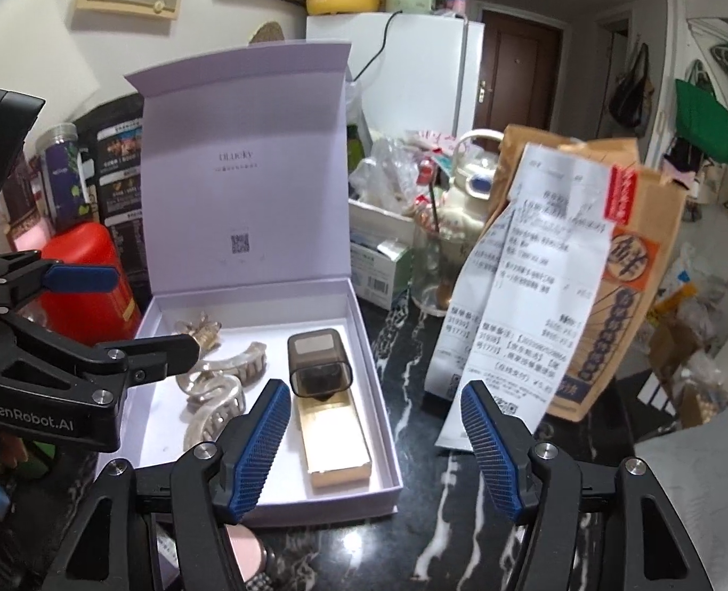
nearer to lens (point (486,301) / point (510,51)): point (486,301)
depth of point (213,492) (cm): 6.4
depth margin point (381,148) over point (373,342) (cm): 5.6
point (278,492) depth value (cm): 21.3
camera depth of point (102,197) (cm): 27.2
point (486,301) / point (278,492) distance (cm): 21.7
